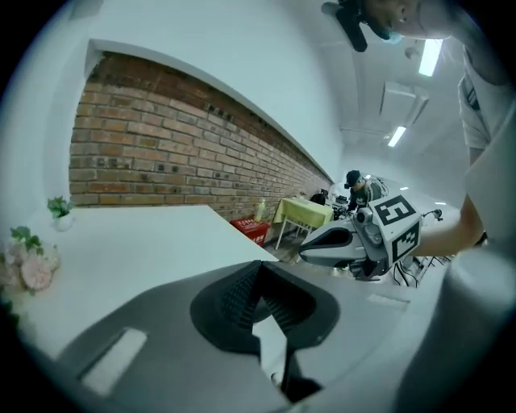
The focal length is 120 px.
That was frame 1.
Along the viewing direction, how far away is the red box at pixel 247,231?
96.1 cm
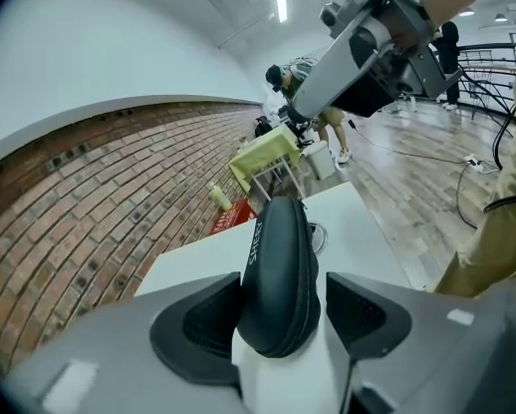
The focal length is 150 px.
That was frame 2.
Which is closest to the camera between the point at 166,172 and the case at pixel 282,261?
the case at pixel 282,261
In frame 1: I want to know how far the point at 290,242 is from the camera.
200.7 cm
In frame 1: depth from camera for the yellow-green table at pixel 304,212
137.5 cm
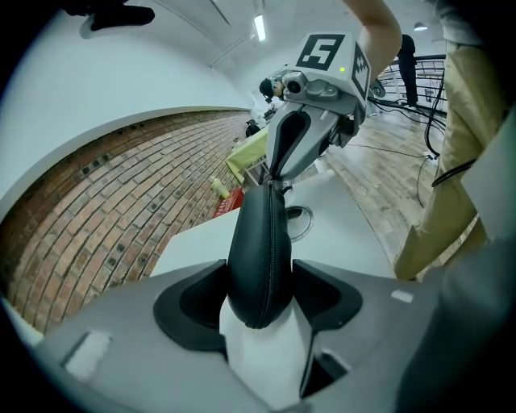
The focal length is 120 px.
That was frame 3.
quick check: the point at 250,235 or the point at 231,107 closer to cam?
the point at 250,235
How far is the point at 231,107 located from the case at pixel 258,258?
268.5 cm
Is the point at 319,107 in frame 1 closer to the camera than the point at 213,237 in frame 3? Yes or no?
no
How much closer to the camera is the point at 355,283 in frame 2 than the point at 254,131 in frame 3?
222.1 cm
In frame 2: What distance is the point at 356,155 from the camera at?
159.9 cm
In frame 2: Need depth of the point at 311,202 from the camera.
22.7 cm
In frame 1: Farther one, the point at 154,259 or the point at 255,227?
the point at 255,227
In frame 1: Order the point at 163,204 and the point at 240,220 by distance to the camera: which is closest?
the point at 163,204
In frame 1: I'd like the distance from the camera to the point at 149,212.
36.7 cm
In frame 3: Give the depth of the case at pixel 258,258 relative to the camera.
9.9 cm
